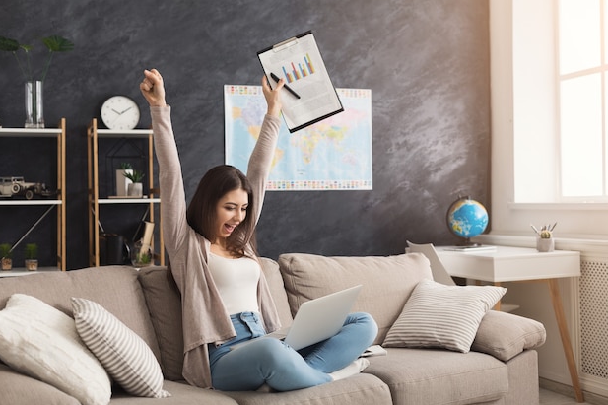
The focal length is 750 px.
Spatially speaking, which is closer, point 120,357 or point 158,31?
point 120,357

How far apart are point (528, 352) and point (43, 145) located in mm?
2645

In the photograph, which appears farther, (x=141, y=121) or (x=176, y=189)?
(x=141, y=121)

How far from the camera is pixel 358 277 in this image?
3455mm

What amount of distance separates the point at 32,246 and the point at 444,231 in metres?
2.52

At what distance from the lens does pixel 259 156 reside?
3.20 metres

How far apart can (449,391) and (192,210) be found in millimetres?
1225

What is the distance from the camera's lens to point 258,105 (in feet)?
14.4

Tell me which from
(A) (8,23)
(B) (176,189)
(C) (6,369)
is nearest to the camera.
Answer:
(C) (6,369)

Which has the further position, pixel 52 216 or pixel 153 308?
pixel 52 216

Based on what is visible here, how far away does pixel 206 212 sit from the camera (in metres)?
2.93

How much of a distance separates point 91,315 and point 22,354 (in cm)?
25

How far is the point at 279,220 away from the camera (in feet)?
14.6

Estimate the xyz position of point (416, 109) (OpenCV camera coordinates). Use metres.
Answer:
(0.72, -0.59, 4.80)

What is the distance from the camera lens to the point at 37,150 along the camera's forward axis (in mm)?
3991

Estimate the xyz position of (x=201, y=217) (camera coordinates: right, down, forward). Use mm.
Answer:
(-400, 58, 2939)

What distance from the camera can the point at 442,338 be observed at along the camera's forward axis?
10.3 ft

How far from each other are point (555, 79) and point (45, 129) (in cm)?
304

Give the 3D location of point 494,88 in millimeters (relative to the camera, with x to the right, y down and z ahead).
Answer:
(1251, -752, 4950)

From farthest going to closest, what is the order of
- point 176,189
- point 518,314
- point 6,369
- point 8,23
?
1. point 518,314
2. point 8,23
3. point 176,189
4. point 6,369

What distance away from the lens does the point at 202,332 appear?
2.73 meters

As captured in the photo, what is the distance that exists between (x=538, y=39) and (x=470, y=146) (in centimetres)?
78

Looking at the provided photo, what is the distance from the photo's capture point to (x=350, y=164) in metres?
4.61
